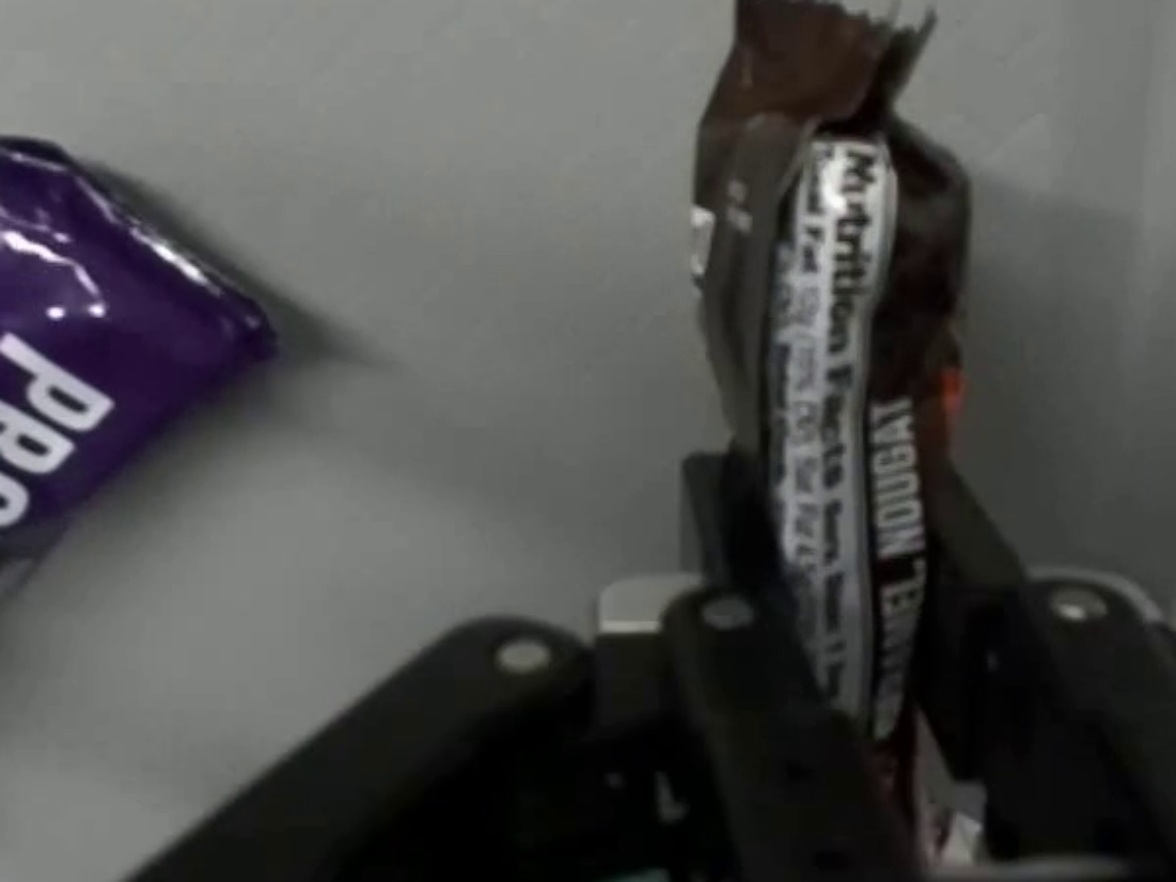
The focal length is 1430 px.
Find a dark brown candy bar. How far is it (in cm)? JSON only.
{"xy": [832, 193], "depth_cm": 12.8}
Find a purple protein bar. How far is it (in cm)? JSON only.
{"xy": [91, 330], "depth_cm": 19.4}
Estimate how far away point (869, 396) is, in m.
0.137
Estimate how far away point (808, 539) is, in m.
0.138
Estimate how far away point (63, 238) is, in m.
0.192
